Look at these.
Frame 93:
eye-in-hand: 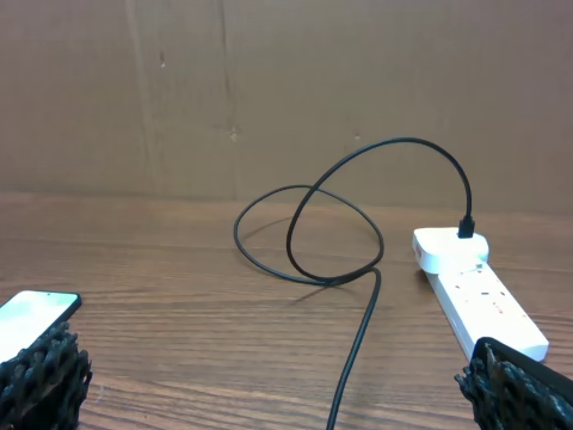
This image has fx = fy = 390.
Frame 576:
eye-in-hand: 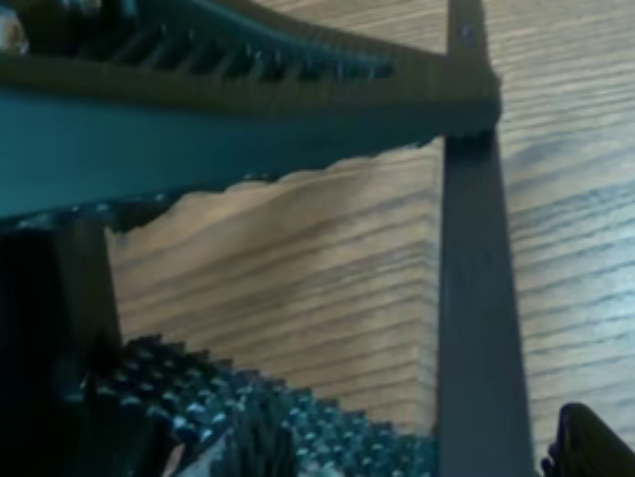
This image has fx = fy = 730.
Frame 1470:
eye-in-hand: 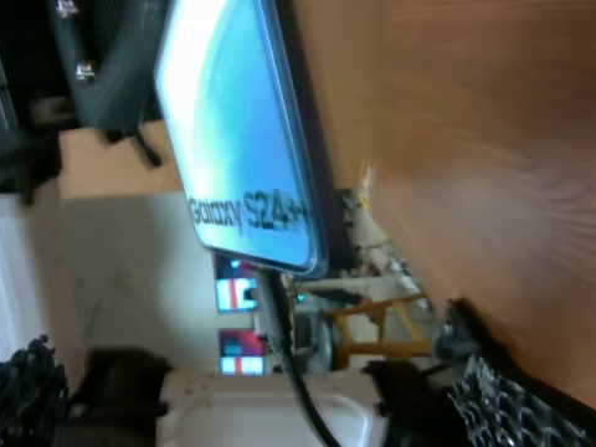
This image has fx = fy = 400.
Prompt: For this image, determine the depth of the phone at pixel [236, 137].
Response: 9.1 cm

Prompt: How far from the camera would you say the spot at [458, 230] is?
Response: 51.4 cm

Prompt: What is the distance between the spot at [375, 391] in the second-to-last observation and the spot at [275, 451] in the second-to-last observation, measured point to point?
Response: 20.6 cm

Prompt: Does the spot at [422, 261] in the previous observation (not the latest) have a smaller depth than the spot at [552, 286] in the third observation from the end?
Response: yes

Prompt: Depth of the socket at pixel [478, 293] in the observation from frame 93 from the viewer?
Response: 37.3 cm

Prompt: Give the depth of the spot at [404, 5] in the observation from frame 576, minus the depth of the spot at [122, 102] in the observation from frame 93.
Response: -28.8 cm

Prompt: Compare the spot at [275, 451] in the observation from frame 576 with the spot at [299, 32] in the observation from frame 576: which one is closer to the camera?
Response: the spot at [275, 451] in the observation from frame 576

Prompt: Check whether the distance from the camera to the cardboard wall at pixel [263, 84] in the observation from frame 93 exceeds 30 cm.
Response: yes

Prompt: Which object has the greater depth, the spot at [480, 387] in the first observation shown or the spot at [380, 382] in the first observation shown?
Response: the spot at [380, 382] in the first observation shown

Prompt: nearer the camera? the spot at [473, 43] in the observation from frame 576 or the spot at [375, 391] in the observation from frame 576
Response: the spot at [473, 43] in the observation from frame 576

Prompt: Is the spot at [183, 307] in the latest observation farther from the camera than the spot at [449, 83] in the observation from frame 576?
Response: yes

